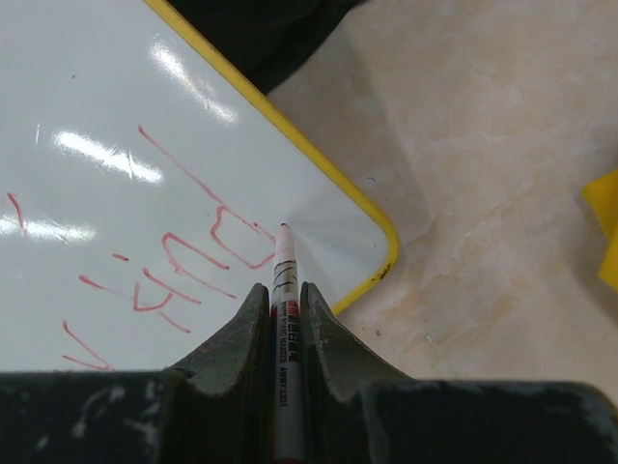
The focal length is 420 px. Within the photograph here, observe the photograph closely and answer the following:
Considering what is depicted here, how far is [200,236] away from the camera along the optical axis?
0.706 ft

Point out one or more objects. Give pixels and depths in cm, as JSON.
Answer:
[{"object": "white marker", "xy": [285, 291], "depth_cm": 12.6}]

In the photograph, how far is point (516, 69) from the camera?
9.85 inches

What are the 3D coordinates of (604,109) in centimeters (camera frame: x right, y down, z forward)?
(15.5, -6.4, 22.0)

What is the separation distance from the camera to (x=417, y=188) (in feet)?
0.870

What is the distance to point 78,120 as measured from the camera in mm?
185

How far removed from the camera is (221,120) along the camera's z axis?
187mm

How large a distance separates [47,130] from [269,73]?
0.635 feet

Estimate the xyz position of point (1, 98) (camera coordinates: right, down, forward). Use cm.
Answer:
(-13.5, -5.9, 17.9)

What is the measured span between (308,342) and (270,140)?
12.0cm

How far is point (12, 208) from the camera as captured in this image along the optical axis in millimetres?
205

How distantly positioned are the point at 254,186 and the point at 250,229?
0.95 inches

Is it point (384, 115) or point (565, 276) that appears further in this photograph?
point (384, 115)

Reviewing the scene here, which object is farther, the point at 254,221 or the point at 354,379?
the point at 254,221

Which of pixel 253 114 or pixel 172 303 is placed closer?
pixel 253 114

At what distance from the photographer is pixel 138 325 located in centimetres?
24.2

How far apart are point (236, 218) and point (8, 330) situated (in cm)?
16.0

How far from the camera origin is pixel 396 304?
254 mm
